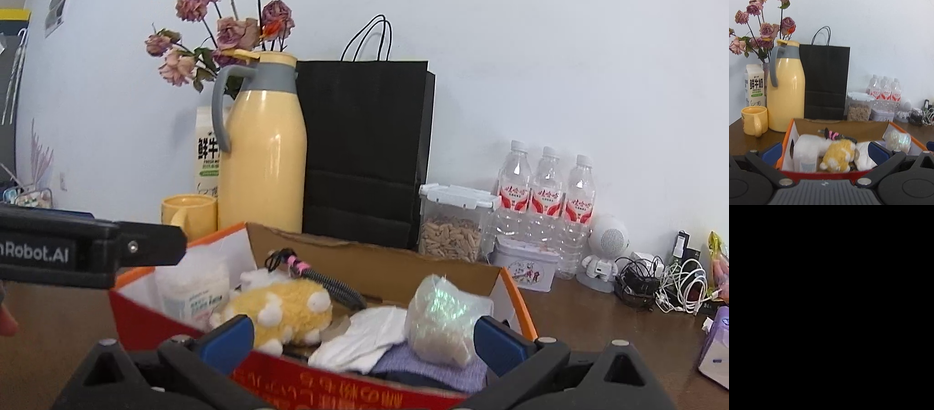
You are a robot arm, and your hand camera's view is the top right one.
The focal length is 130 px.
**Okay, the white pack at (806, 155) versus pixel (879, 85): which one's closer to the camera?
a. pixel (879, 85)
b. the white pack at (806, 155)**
b.

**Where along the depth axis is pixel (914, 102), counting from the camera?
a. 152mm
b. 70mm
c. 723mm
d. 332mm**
c.

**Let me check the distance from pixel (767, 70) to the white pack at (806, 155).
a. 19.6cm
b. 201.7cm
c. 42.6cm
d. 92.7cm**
c.

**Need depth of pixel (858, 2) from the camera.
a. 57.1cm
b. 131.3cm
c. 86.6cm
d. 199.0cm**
a.

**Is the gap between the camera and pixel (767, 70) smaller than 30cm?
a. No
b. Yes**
a.

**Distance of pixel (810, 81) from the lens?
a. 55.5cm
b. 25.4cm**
a.

